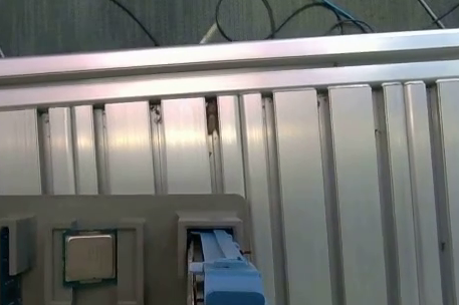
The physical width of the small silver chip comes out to 3 cm.
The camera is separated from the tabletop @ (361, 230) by 28 cm.
